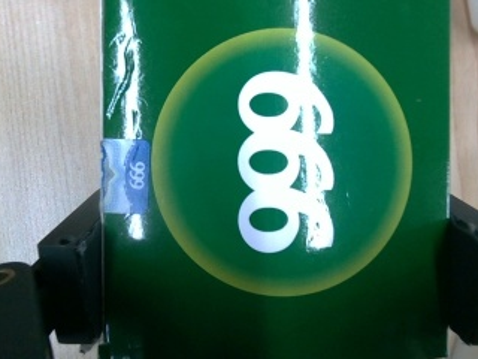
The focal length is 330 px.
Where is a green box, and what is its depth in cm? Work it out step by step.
Pixel: (277, 120)
Endpoints: (103, 177), (446, 179)
Span in the image = √((446 - 103)² + (179 - 177)²) = 343 px
Actual span ≈ 6.6 cm
Depth = focal length × actual span / span in the image = 330 × 6.6 / 343 = 6.3 cm
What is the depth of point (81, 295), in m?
0.066
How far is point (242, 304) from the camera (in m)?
0.060
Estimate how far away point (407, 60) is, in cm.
6.1
